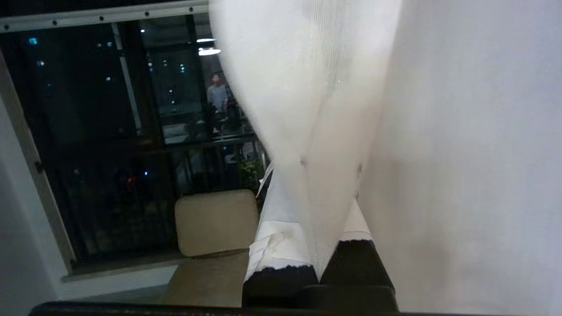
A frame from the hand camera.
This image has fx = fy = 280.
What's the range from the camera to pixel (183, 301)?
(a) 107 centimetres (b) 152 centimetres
b
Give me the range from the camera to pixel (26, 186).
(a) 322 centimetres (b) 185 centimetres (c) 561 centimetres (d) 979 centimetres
b
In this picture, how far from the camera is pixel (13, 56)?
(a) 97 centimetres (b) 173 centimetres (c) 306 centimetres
b
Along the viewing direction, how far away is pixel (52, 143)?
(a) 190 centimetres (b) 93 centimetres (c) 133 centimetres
a
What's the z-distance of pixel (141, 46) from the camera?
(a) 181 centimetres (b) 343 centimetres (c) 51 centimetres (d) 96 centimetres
a
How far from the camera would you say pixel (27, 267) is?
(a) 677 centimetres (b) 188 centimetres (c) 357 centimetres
b
